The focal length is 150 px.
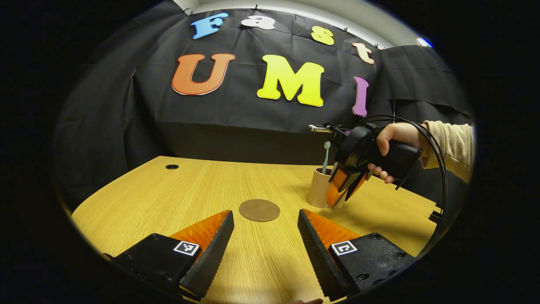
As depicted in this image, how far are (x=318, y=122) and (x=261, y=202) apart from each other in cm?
55.3

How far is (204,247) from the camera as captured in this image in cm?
7.1

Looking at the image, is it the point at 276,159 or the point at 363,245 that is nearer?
the point at 363,245

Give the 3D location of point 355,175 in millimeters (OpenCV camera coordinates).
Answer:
(153, 46, 220)

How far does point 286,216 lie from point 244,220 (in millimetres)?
88

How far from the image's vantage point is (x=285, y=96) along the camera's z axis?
627 mm

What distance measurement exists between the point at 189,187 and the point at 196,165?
0.202 meters

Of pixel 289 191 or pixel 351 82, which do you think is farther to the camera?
pixel 351 82

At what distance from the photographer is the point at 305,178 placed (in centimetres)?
51.8

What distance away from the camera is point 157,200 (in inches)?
8.79

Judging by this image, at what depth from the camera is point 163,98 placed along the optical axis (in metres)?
0.468

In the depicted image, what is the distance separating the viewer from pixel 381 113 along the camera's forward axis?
690 millimetres

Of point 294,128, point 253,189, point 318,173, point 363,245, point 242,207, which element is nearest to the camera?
point 363,245

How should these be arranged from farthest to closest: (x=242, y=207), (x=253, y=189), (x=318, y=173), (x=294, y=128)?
(x=294, y=128)
(x=253, y=189)
(x=318, y=173)
(x=242, y=207)

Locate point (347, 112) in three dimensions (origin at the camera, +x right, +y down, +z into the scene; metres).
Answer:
(0.452, -0.265, 0.715)

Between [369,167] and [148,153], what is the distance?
809 millimetres

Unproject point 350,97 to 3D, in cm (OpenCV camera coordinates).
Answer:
(48.9, -37.6, 70.6)

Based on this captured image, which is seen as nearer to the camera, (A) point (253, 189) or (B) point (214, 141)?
(A) point (253, 189)

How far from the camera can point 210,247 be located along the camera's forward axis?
7.2 cm

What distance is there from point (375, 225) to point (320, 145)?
550mm

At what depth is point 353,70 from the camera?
2.267 feet

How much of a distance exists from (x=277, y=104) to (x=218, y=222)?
24.22 inches

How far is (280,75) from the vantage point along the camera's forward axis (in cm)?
60.3
